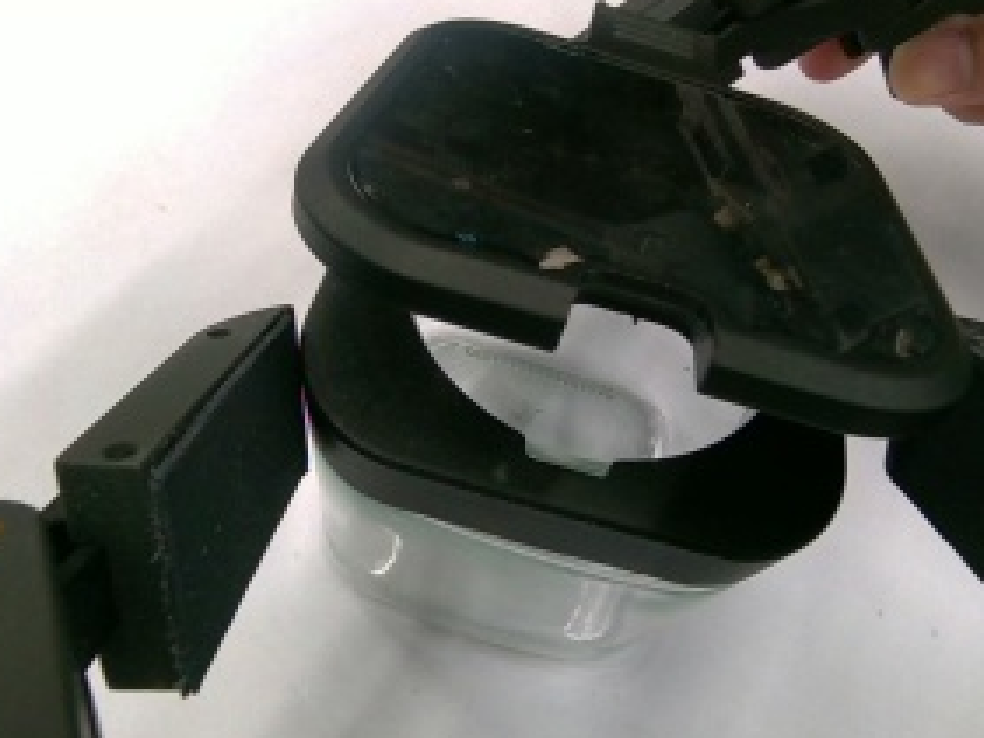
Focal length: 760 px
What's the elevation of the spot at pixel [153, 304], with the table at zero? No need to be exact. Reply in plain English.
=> The spot at pixel [153, 304] is 0 centimetres above the table.
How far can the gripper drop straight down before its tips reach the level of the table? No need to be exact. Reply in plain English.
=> The fingertips are 7 centimetres off the table.
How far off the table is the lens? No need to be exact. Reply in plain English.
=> The camera is 17 centimetres above the table.
